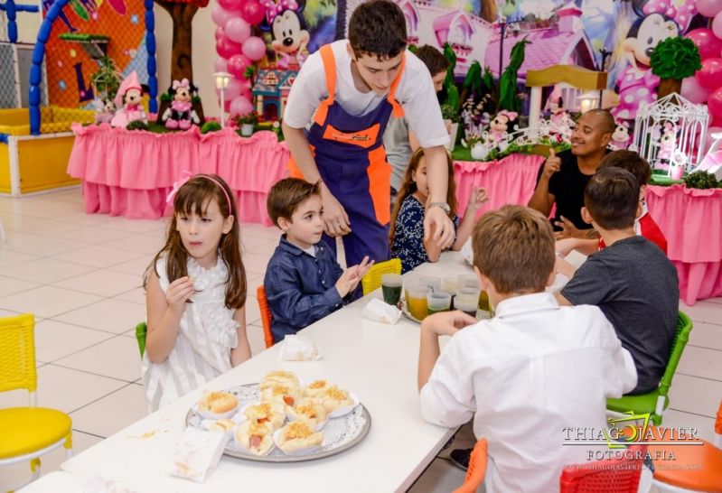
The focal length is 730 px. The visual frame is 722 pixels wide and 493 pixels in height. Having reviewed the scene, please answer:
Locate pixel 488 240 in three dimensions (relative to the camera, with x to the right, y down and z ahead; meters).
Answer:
(0.30, -0.01, 1.69)

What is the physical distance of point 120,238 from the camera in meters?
6.19

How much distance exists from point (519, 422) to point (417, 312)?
79cm

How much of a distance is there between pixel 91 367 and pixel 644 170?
2780 mm

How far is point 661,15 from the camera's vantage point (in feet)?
20.8

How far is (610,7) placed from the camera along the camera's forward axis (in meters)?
6.61

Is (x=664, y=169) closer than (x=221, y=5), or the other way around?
(x=664, y=169)

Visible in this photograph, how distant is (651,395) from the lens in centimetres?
238

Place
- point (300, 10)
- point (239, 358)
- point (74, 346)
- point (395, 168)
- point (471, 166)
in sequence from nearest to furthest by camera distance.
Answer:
point (239, 358), point (74, 346), point (395, 168), point (471, 166), point (300, 10)

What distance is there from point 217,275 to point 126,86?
5270 mm

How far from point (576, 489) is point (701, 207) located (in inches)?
154

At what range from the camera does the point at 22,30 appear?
9938mm

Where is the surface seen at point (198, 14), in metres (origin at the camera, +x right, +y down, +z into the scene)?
(-2.06, -2.93, 9.19)

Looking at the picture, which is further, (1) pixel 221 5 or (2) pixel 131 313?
(1) pixel 221 5

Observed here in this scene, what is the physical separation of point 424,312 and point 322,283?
1.58 feet

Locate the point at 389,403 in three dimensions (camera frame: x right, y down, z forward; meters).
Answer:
(0.07, 0.37, 1.71)

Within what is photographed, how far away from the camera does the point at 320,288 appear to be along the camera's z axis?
2639 millimetres

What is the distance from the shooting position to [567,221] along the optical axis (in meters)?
3.75

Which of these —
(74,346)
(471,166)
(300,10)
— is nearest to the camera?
(74,346)

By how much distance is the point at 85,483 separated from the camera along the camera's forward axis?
1.26 metres

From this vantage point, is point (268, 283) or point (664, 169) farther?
point (664, 169)

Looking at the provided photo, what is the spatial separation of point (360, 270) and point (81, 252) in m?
3.95

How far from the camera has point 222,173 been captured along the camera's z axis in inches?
265
